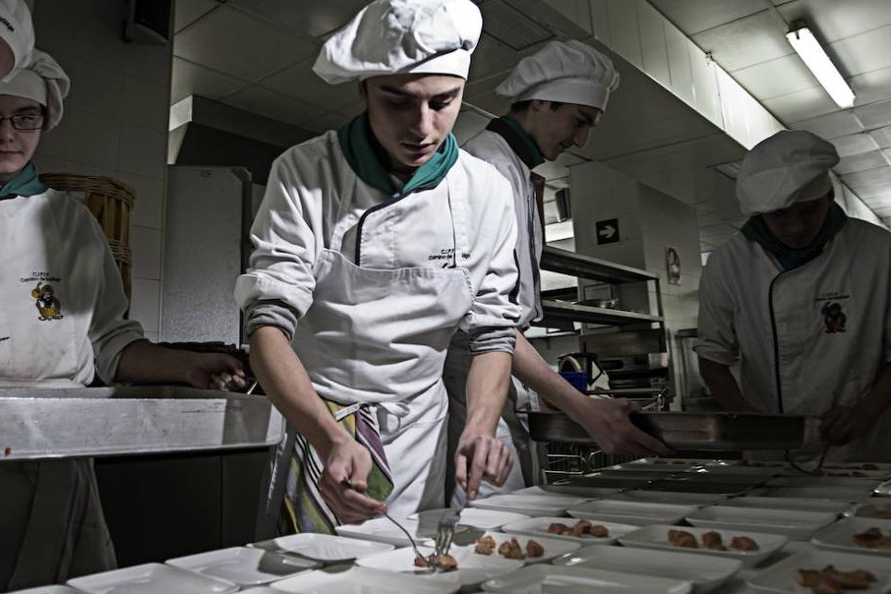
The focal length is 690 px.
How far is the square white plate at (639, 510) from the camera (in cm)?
122.1
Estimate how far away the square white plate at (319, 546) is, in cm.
96.9
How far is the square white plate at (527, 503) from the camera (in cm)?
129.3
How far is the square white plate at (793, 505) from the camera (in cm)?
127.6
